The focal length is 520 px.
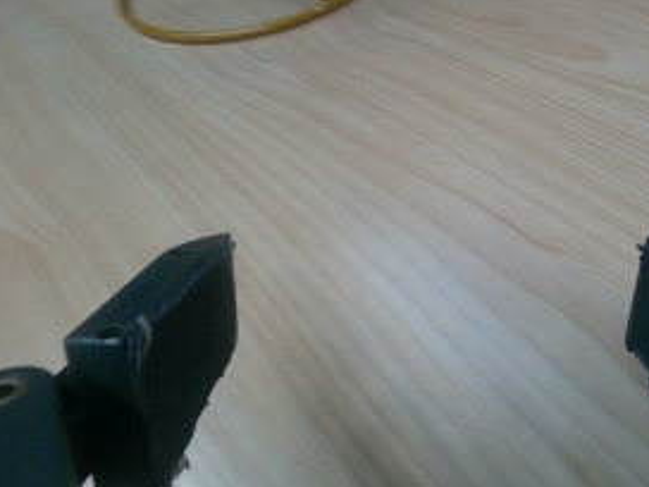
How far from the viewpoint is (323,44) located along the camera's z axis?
0.798 feet

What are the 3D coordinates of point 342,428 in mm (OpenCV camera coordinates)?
(5, 45, 127)

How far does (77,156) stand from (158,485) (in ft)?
0.591

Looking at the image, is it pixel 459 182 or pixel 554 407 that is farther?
pixel 459 182

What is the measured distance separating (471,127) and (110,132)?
14.9 centimetres

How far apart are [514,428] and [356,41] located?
185 millimetres

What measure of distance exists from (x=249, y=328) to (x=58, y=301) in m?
0.066

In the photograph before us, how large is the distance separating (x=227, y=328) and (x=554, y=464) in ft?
0.257

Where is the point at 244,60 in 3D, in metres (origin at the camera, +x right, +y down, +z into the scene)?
(-0.036, -0.085, 0.246)

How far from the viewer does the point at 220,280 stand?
0.301 feet

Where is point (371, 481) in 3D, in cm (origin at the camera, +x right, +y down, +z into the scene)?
(1.1, 5.4, 11.8)

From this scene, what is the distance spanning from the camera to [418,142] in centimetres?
18.8

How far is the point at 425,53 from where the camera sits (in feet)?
0.733

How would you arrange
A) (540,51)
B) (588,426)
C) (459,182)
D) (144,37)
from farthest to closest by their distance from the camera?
1. (144,37)
2. (540,51)
3. (459,182)
4. (588,426)

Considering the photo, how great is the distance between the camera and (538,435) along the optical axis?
0.116 meters

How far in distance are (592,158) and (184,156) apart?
5.90 inches

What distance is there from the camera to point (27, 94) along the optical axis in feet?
0.859

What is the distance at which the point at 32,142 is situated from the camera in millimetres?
234

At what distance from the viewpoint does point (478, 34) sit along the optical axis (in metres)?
0.225

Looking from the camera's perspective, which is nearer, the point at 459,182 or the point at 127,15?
the point at 459,182

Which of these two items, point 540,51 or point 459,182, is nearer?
point 459,182

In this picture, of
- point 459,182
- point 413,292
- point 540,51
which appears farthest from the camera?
point 540,51

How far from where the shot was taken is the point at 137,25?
28.4cm
